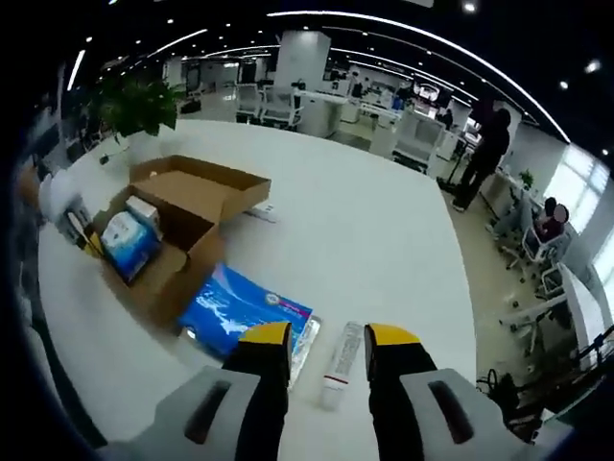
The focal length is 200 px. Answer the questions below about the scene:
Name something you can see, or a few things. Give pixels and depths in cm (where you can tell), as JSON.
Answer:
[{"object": "box", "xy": [177, 273], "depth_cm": 18.6}, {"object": "soft blue tissue pack", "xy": [240, 313], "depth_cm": 19.2}, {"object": "white table", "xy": [366, 249], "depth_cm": 39.8}, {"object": "clear-capped white tube", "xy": [340, 363]}, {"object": "standing person", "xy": [484, 144], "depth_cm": 176.8}]

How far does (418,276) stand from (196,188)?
1.566ft

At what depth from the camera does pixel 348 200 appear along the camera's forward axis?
51.5 cm

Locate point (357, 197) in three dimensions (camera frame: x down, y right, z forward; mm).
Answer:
(-99, 96, 536)

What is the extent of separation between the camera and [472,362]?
0.767 ft

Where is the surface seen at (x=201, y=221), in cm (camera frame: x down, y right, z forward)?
(-1.9, -17.3, 25.7)

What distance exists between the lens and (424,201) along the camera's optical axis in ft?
2.019

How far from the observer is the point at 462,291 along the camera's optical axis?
1.168ft

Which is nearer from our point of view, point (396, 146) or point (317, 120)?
point (396, 146)

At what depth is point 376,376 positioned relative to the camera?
0.226ft

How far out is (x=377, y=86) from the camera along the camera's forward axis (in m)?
4.189

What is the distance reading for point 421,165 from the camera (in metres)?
1.890

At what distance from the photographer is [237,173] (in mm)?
380

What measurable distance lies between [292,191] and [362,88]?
5.464 metres

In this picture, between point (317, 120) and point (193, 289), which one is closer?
point (193, 289)

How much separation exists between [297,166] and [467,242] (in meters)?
2.261

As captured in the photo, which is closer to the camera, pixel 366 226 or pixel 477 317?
pixel 366 226

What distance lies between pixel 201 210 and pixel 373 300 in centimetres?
30.8
